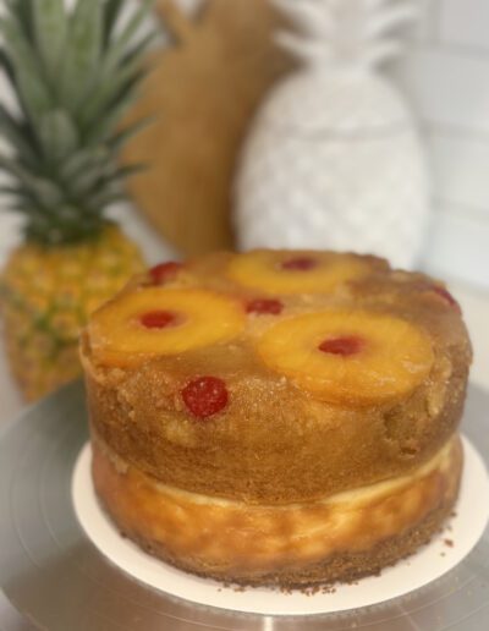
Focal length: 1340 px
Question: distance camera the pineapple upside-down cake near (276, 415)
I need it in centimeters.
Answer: Depth: 63.1 cm.

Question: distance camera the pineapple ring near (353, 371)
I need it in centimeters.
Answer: Depth: 63.8 cm.

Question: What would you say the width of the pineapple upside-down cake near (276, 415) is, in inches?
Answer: It measures about 7.2 in.

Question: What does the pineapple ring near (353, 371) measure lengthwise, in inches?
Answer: Around 3.3 in long.

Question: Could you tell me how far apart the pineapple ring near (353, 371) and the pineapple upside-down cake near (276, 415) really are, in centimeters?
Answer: My estimate is 4.3 cm.

